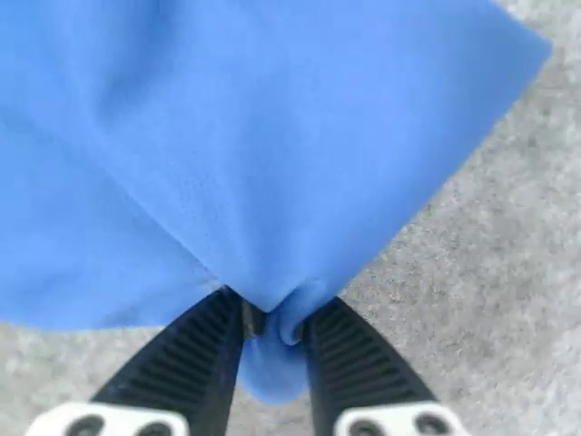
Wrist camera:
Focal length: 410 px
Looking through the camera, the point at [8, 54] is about 4.5 inches away.
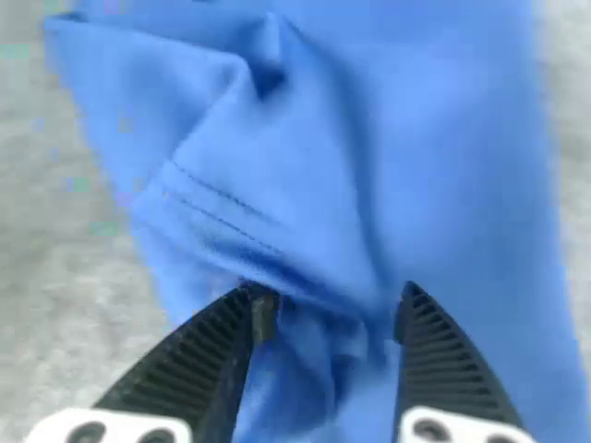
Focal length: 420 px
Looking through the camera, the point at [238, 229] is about 4.9 inches away.
